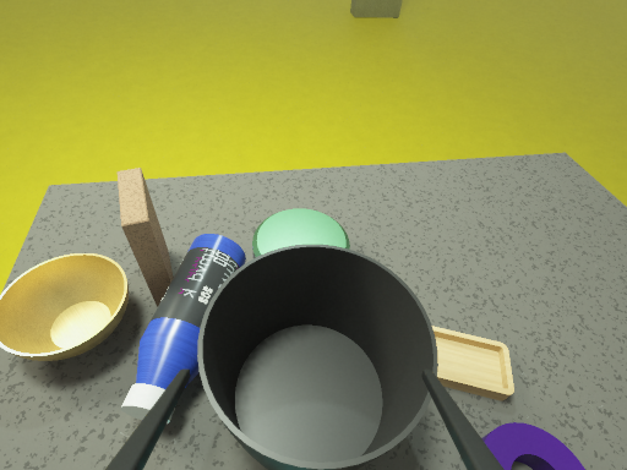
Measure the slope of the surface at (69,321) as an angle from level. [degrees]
approximately 0 degrees
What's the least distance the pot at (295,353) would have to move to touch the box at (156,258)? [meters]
approximately 0.067 m
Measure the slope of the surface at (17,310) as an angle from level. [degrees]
approximately 64 degrees
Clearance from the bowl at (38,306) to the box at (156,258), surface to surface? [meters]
approximately 0.012 m
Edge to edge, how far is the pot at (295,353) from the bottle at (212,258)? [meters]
approximately 0.015 m
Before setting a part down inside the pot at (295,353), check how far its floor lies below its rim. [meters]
approximately 0.086 m
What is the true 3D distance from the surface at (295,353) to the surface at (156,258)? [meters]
approximately 0.125 m
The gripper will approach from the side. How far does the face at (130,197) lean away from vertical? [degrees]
approximately 90 degrees
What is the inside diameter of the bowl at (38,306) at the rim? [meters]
approximately 0.081 m
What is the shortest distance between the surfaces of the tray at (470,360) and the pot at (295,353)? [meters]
approximately 0.024 m
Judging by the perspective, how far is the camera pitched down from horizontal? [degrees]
approximately 47 degrees
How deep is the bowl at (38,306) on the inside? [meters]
approximately 0.035 m
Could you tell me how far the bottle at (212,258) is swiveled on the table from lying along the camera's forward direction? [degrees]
approximately 5 degrees
